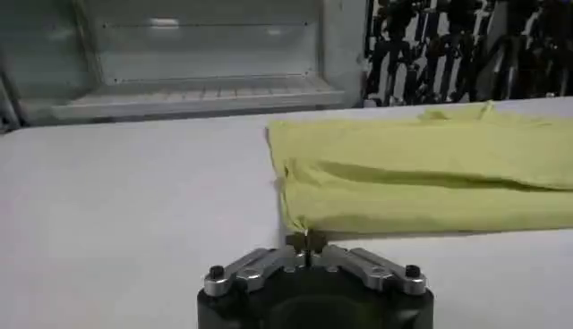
Please tell me whether the point at 241,26 or the point at 448,255 is farther from the camera. -> Of the point at 241,26 and the point at 448,255, the camera is farther from the point at 241,26.
Which is more close to camera, the point at 493,254 or the point at 201,149? -> For the point at 493,254 versus the point at 201,149, closer to the camera is the point at 493,254.
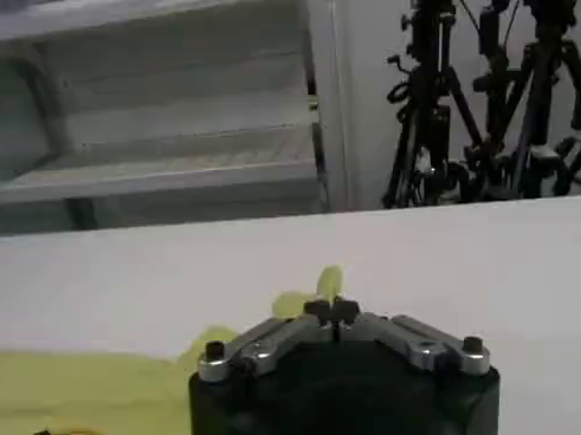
Please tell me whether the point at 561,357 or the point at 298,310 is farther from the camera. -> Of the point at 561,357 and the point at 298,310, the camera is farther from the point at 298,310.
Which is more close to camera, the point at 557,136 or the point at 185,299? -> For the point at 557,136 versus the point at 185,299, closer to the camera is the point at 185,299.
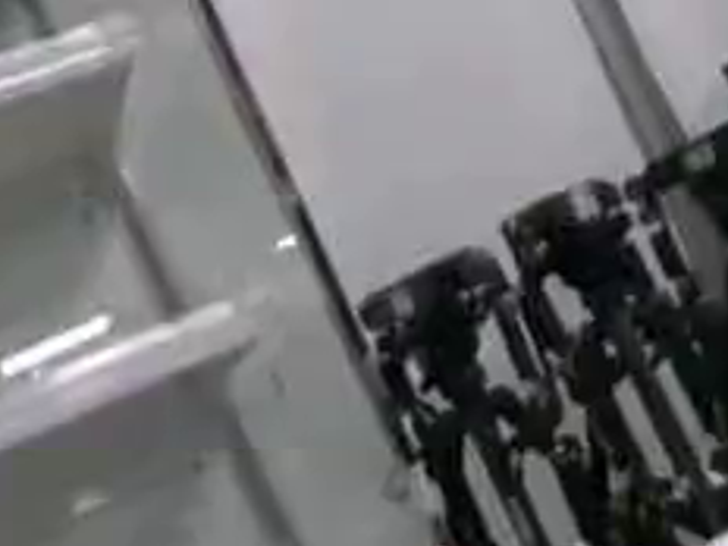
Which is more close to camera, the point at 95,196 or the point at 186,92? -> For the point at 95,196 versus the point at 186,92, closer to the camera is the point at 186,92.
